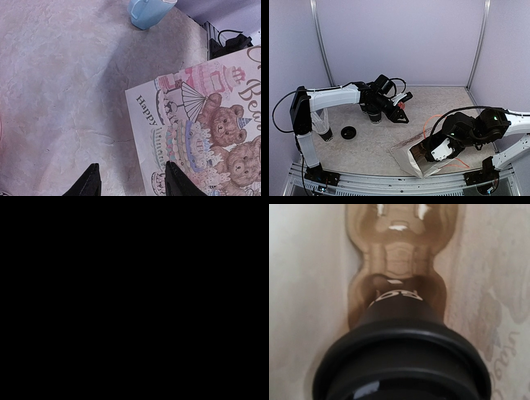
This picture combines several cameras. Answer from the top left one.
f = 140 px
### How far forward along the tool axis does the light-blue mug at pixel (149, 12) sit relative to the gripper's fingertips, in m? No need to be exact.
0.26 metres

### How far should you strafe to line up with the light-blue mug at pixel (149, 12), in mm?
right: 39 millimetres

